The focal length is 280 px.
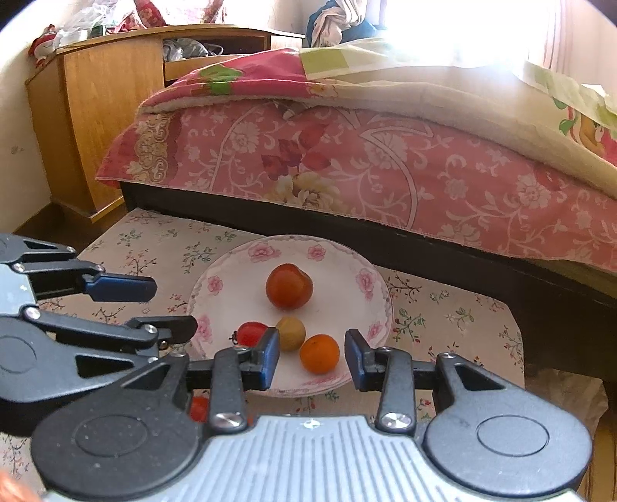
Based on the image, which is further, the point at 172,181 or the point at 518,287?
the point at 172,181

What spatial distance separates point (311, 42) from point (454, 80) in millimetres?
2552

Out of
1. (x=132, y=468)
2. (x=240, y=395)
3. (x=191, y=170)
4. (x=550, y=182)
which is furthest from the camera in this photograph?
(x=191, y=170)

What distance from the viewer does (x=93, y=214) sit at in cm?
67.3

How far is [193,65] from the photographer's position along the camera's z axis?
0.755 meters

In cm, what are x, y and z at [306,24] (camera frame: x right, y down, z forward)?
(-3.7, -240.0, 206.8)

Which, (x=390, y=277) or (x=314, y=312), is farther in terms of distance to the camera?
(x=390, y=277)

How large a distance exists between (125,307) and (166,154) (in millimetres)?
226

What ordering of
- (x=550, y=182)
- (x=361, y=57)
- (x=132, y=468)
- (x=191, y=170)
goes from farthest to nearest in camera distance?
(x=191, y=170)
(x=361, y=57)
(x=550, y=182)
(x=132, y=468)

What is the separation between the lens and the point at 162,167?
0.366m

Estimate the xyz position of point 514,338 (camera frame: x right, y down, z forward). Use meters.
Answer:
(0.218, 0.074, 0.244)

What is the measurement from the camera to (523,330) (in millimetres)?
296

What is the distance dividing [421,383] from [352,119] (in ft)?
0.871

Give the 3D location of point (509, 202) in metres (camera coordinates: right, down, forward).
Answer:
(0.200, -0.067, 0.234)

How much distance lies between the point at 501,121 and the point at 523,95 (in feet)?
0.320

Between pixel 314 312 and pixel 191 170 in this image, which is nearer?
pixel 314 312

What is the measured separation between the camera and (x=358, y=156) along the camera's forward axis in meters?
0.279

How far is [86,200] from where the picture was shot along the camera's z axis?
652 millimetres

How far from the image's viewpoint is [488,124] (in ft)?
0.725

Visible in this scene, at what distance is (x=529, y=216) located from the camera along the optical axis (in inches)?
8.97

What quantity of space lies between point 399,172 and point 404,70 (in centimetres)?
11.5

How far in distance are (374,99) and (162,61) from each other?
83.2cm

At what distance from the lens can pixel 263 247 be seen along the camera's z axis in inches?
12.23
